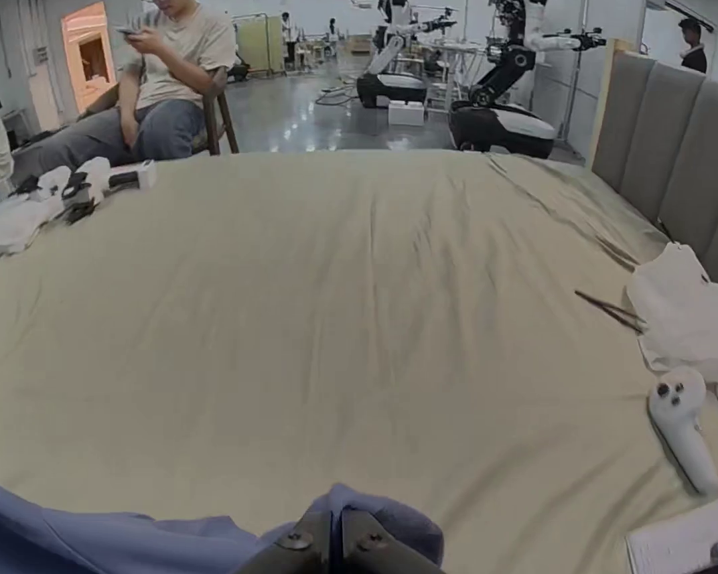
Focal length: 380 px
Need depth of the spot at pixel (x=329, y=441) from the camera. Looks like 29.5 cm.
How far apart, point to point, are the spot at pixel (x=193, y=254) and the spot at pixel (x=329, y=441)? Around 37.3 cm, point to point.
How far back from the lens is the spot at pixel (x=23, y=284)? 49.7 cm from the camera.
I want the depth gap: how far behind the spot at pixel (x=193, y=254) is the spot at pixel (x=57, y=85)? by 449.6 cm
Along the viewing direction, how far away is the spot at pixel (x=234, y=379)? About 34.6 cm from the camera.
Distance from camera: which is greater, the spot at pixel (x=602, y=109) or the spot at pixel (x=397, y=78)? That would be the spot at pixel (x=397, y=78).
